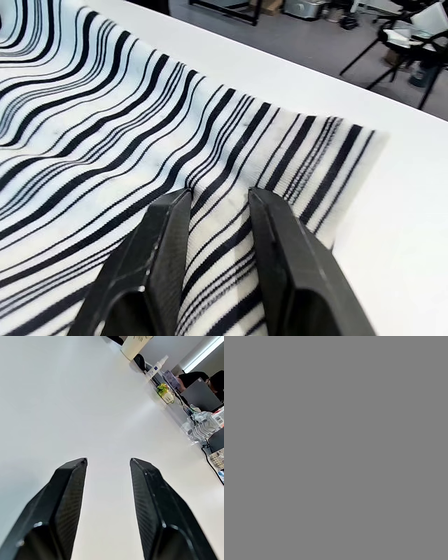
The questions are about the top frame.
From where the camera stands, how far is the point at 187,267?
0.276 ft

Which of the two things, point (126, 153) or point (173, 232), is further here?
point (126, 153)

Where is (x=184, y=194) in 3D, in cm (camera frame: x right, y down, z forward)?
(-1.6, 0.6, 9.0)

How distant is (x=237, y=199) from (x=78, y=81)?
0.138 m

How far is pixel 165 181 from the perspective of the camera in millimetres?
108

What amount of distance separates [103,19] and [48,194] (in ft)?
0.426

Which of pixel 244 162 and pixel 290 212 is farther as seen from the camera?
pixel 244 162

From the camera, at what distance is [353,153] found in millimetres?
91

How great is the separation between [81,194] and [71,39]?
13.5 cm

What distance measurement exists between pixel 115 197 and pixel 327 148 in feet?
0.324

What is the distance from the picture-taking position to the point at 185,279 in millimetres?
81

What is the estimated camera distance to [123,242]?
6.2 centimetres

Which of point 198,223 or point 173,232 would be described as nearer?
point 173,232

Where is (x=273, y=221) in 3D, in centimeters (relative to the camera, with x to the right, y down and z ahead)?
(1.7, 1.3, 6.9)

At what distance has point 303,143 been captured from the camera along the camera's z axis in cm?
9.9

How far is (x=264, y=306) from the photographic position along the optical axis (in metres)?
0.068

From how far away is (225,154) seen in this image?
0.371 feet

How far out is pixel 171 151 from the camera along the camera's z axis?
0.116 m

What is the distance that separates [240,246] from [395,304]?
0.064m

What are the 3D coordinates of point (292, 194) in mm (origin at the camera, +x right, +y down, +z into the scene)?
(31, 6, 96)

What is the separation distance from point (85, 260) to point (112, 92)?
108 mm
